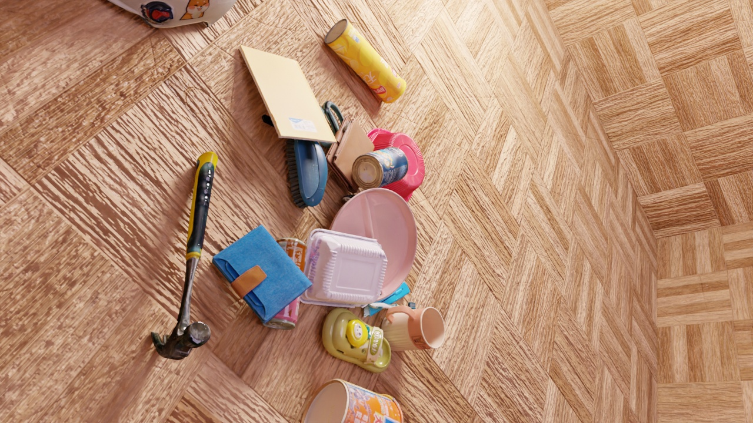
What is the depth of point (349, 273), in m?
0.960
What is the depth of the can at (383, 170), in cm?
111.1
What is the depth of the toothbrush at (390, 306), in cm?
113.0
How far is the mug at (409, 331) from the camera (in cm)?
109.9
